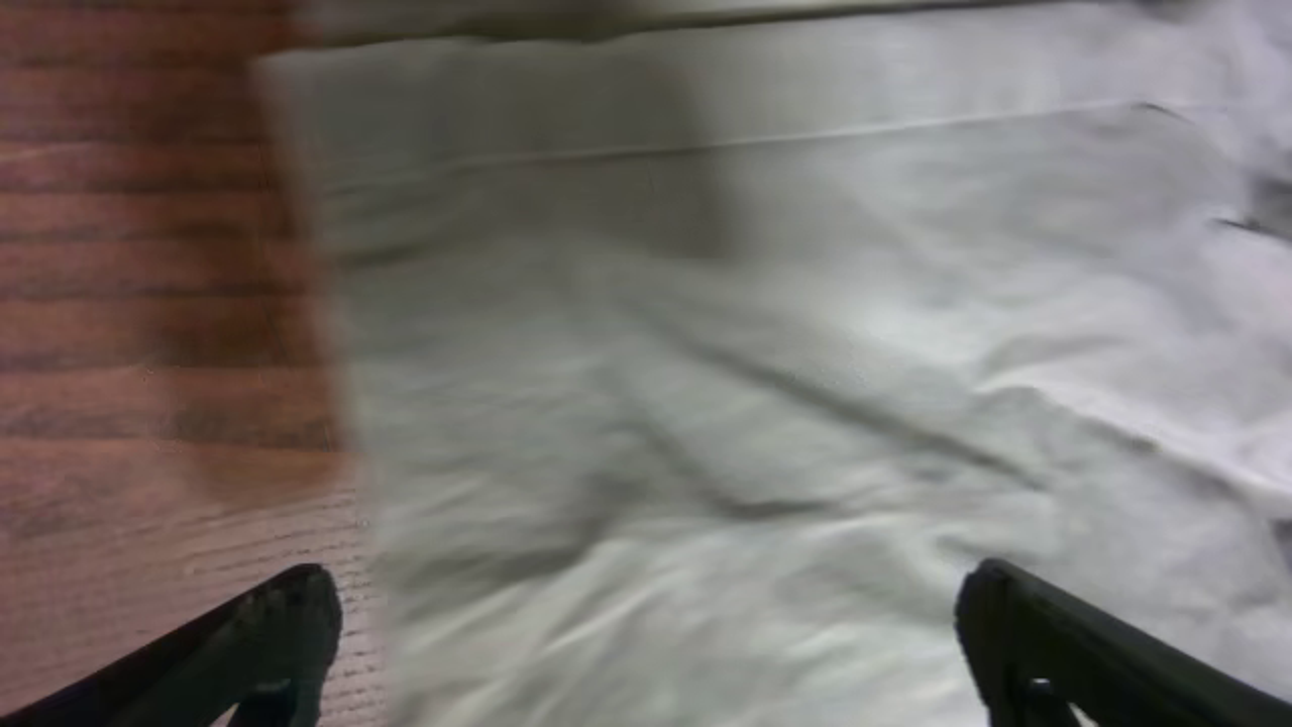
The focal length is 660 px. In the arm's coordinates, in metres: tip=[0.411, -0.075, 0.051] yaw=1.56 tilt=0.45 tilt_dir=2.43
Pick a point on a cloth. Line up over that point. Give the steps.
Cloth: at (810, 291)
Going straight down, the gripper lands at: (570, 481)
Offset right in the picture ≈ 0.060 m
Offset up in the picture ≈ 0.044 m
Picture right, in the arm's axes = (cos(yaw), sin(yaw)) = (cos(1.56), sin(1.56)) = (0.011, 1.000)
Picture up, in the arm's axes = (-sin(yaw), cos(yaw)) = (-1.000, 0.011)
Move = offset right · picture right + offset up · picture up = 0.060 · (0.011, 1.000) + 0.044 · (-1.000, 0.011) = (-0.043, 0.060) m
Goal = tip + move = (0.411, -0.075) + (-0.043, 0.060) = (0.368, -0.015) m
Length of the move = √((-0.043)² + 0.060²) = 0.074 m
Lined up before moving (within 0.02 m)? 0.074 ≥ 0.02, so no
